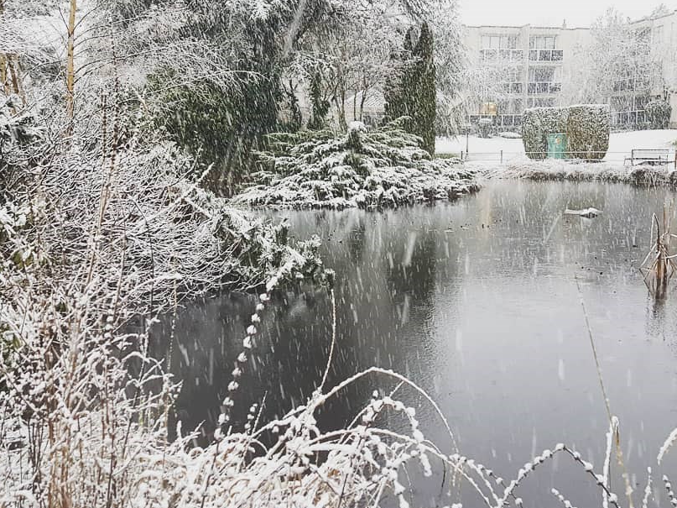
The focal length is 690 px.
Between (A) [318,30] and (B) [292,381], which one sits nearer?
(B) [292,381]

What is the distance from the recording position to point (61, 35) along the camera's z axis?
33.6 feet

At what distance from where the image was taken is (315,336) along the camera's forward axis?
6944 mm

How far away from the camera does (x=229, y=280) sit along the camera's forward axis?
29.5ft

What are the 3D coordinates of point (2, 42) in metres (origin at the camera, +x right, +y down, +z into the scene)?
(-3.71, -2.34, 7.84)

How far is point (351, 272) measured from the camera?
10.0m

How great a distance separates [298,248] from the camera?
914 cm

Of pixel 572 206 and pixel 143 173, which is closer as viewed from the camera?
pixel 143 173

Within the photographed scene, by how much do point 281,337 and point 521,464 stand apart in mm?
3168

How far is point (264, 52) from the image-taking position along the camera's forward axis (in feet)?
60.2

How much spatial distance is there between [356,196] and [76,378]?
16.6m

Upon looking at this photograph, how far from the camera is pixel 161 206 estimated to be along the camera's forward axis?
7.42 metres

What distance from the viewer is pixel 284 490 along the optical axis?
2.20 m

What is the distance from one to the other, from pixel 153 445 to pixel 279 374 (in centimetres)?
310

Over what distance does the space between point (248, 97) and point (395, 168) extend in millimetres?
4595

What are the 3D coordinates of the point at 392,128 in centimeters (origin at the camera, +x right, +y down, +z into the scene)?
(159, -370, 2047)

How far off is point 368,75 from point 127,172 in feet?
52.7

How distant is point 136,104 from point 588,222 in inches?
362

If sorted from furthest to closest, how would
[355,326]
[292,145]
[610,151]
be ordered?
[610,151]
[292,145]
[355,326]

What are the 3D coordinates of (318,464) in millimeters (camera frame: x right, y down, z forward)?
(-124, 1308, 4306)

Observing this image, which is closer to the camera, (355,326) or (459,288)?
(355,326)

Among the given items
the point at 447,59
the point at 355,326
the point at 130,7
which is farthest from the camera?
the point at 447,59

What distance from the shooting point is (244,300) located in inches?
333
